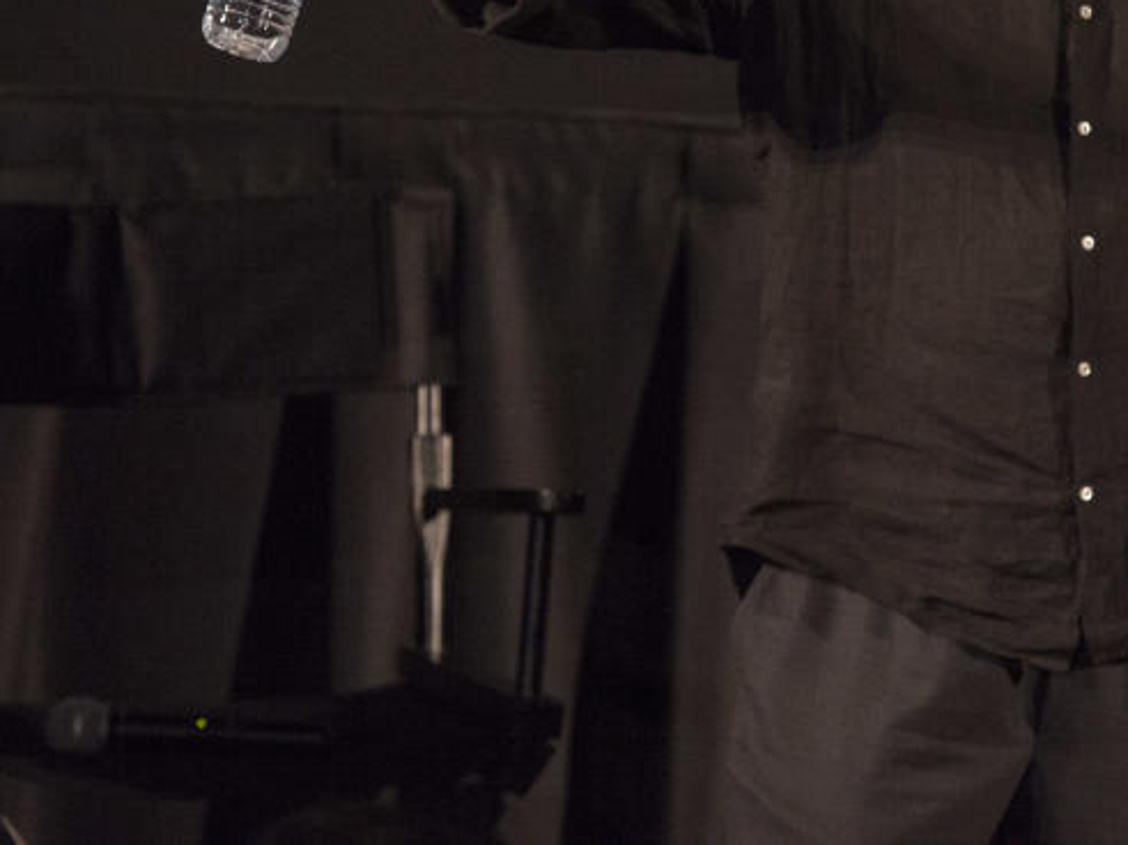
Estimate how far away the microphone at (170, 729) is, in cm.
653.6
